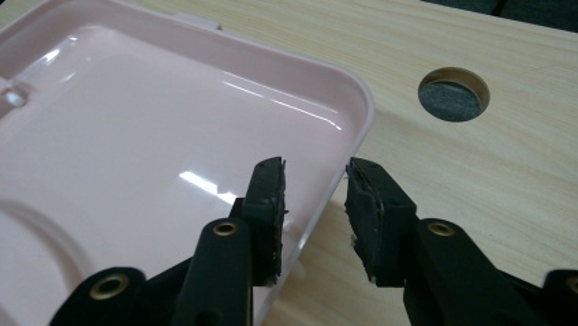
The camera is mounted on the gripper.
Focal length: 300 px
dist pixel (x=308, y=44) to pixel (x=500, y=218) (inches): 8.0
dist pixel (x=94, y=233) to pixel (x=325, y=38) (inches): 9.4
dist pixel (x=329, y=263) to pixel (x=465, y=119) (inches): 5.7
distance from camera to pixel (x=308, y=44) (inches): 10.6
pixel (x=94, y=233) camera distance (inches): 7.6
